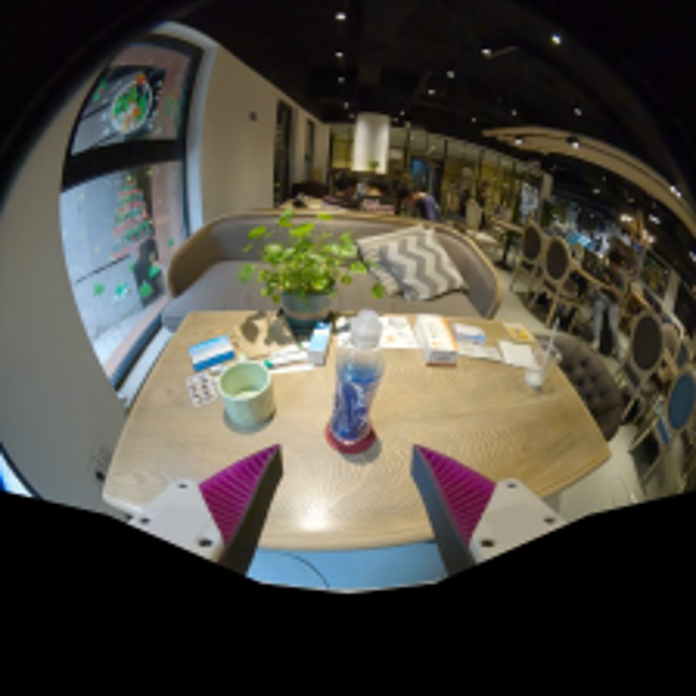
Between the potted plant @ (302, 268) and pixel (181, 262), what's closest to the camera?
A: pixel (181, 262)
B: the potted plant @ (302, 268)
B
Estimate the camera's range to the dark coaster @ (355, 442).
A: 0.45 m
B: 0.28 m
A
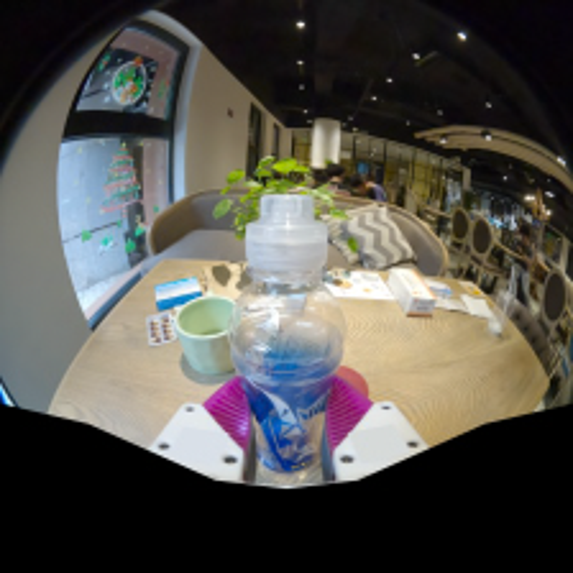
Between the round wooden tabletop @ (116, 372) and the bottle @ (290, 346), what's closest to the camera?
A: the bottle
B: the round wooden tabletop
A
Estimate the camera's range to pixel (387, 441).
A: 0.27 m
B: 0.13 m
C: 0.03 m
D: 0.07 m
D
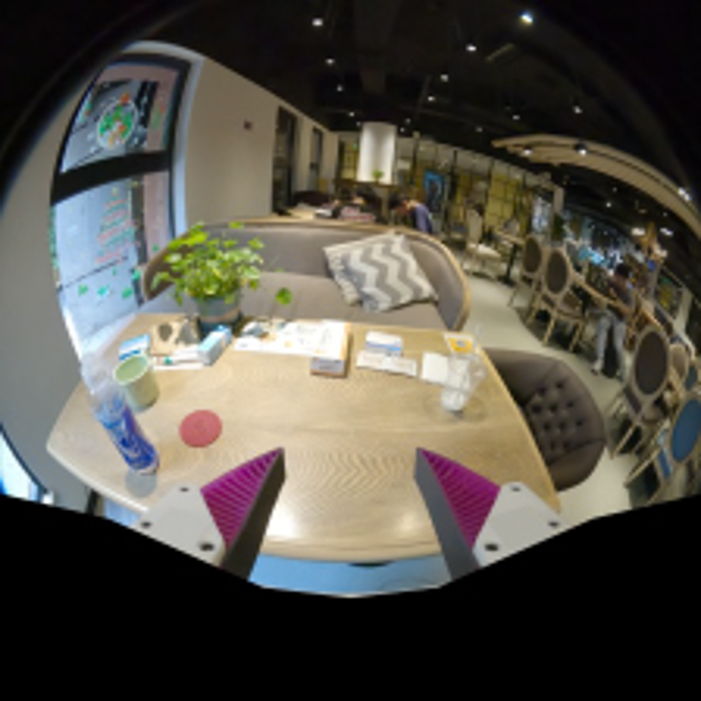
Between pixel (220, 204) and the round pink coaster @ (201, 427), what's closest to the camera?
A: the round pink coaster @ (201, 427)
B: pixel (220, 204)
A
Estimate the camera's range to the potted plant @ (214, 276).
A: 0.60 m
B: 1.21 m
A
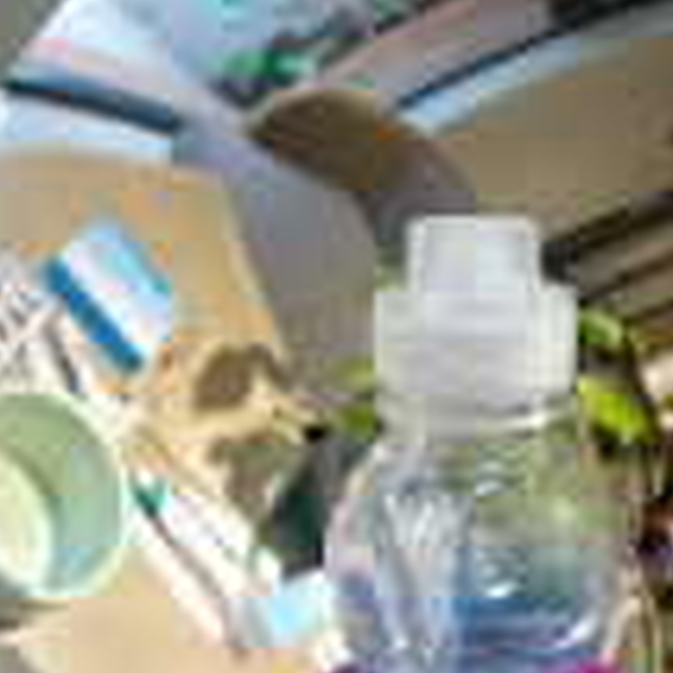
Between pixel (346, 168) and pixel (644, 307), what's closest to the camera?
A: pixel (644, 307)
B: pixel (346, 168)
B
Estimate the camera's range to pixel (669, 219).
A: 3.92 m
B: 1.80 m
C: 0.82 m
A
